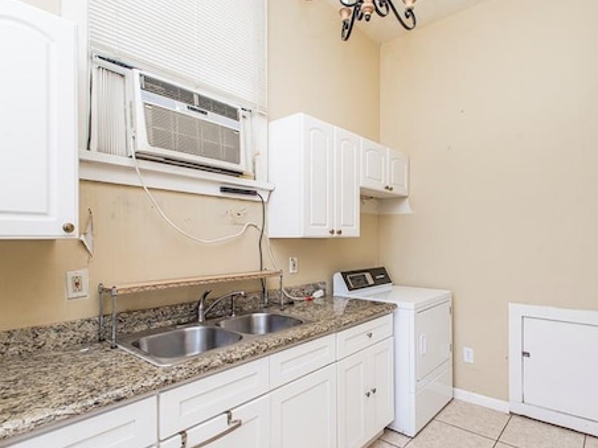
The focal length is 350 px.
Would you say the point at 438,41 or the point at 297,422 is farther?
the point at 438,41

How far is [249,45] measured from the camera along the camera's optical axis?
232 centimetres

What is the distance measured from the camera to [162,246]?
1862mm

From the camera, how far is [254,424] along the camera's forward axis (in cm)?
143

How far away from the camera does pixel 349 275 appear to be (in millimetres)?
2690

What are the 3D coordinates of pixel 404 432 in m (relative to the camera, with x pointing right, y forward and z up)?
(0.70, 2.21, -1.39)

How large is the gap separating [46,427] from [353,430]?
4.78 ft

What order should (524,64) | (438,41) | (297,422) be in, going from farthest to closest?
(438,41) → (524,64) → (297,422)

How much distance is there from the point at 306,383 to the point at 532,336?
1.78 metres

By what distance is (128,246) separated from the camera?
5.76 ft

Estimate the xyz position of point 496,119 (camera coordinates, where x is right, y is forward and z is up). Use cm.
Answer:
(151, 258, 79)

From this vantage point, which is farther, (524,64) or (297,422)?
(524,64)

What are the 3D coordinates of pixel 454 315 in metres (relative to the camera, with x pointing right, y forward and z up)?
(1.28, 2.72, -0.75)

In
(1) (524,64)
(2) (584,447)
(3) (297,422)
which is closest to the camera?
(3) (297,422)

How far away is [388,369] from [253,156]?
1.61 meters

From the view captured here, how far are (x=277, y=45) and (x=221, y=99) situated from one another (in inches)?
28.6

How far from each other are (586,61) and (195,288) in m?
2.87

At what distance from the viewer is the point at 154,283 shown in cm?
167

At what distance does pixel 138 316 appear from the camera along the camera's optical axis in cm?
175

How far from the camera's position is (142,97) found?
1.75m

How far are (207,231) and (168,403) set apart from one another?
3.32ft

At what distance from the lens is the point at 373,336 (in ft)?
6.81

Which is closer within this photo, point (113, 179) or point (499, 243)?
point (113, 179)
